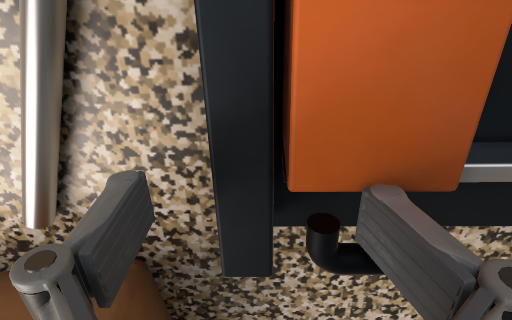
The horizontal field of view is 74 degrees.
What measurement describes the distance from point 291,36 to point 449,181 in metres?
0.074

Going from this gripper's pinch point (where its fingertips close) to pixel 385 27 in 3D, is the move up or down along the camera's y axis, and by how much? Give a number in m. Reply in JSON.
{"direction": "up", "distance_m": 0.051}

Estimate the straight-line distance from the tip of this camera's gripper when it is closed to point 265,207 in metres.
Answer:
0.004

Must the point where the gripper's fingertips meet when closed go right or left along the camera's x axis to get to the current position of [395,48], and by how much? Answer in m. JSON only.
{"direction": "right", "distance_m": 0.035}

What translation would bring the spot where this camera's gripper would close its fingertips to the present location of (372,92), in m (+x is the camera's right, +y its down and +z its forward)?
(0.031, -0.035, -0.032)

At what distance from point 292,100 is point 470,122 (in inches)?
2.22

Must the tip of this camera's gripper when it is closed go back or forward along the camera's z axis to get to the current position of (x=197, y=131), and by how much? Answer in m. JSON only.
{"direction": "forward", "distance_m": 0.057}

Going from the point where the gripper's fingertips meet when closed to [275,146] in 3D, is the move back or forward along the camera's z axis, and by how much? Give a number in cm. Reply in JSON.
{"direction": "forward", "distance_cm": 3.4}

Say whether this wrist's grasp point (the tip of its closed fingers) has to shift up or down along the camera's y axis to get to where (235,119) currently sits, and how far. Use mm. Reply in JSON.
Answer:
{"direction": "up", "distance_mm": 29}

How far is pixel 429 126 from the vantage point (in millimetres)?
108

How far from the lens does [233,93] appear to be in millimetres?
110

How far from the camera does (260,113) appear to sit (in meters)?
0.113

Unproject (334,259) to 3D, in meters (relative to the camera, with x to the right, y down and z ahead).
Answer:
(0.029, 0.037, 0.126)

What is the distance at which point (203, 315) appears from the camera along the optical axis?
0.899ft

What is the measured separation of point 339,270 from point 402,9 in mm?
90

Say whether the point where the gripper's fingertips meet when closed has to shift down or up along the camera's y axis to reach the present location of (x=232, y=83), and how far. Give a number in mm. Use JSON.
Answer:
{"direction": "up", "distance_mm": 39}

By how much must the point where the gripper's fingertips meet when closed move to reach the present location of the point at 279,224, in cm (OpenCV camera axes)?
(0.9, 2.2, 5.9)

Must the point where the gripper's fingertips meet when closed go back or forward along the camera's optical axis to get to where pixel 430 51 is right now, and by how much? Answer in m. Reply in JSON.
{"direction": "back", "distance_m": 0.039}

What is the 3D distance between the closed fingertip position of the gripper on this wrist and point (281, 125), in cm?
4.3

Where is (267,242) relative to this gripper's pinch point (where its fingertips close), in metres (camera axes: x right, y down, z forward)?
(0.001, 0.019, 0.006)
